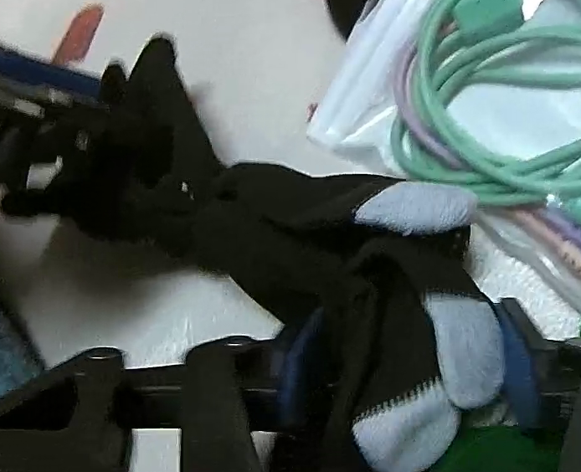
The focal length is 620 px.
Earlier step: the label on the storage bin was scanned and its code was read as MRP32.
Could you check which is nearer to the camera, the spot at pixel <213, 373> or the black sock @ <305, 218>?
I'd say the spot at pixel <213, 373>.
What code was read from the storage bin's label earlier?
The code read from the storage bin's label was MRP32.
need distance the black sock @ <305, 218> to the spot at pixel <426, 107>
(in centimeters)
Estimated: 5.5 cm.
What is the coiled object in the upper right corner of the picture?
It is a coiled green cable or cord.
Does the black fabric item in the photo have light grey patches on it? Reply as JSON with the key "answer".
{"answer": "yes"}
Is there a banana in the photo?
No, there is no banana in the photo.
